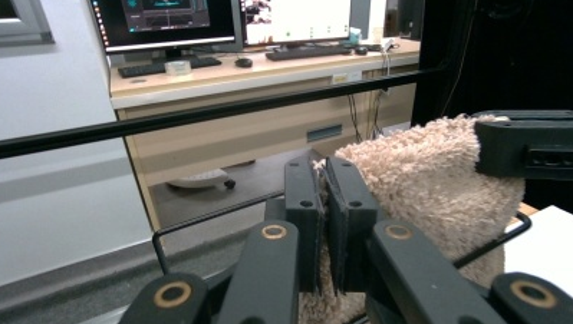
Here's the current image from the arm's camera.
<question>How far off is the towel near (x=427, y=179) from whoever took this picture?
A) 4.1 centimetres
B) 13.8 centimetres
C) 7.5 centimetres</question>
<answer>B</answer>
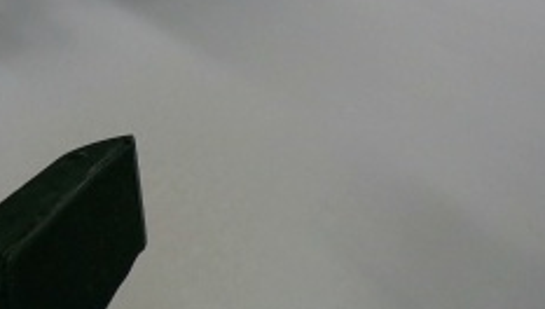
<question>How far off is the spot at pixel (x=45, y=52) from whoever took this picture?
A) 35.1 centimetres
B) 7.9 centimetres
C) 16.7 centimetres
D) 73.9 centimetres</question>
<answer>A</answer>
